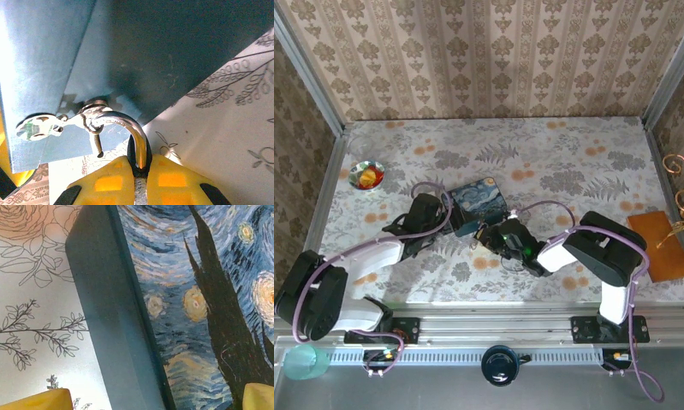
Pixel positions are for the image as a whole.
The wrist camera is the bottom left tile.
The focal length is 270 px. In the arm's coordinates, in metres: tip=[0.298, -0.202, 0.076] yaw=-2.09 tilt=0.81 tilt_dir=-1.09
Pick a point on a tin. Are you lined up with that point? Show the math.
Tin: pixel (237, 276)
Going straight down, the gripper lands at: (156, 399)
Offset right in the image ≈ 0.027 m
Offset up in the image ≈ 0.044 m
Image right, in the arm's axes = (cos(yaw), sin(yaw)) = (cos(-2.09), sin(-2.09)) = (-0.496, -0.868)
Image up, in the arm's axes = (-sin(yaw), cos(yaw)) = (0.868, -0.496)
Move = offset right × image right + offset up × image up = 0.027 × (-0.496, -0.868) + 0.044 × (0.868, -0.496) = (0.025, -0.045) m
Goal = tip + move = (0.298, -0.202) + (0.025, -0.045) = (0.323, -0.247) m
Length of the move = √(0.025² + (-0.045)²) = 0.051 m
Lined up (within 0.02 m)? 0.051 ≥ 0.02, so no
